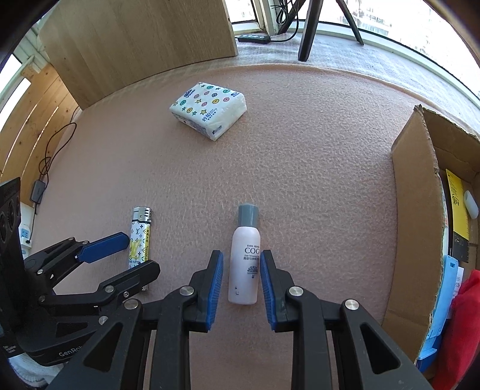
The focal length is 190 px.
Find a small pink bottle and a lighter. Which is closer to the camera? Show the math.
Small pink bottle: pixel (244, 261), depth ≈ 11.8 cm
Lighter: pixel (139, 237), depth ≈ 15.1 cm
Comparison: 11.8 < 15.1
Closer: small pink bottle
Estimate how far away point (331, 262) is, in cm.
11.8
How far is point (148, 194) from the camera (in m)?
0.17
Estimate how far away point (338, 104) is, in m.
0.16
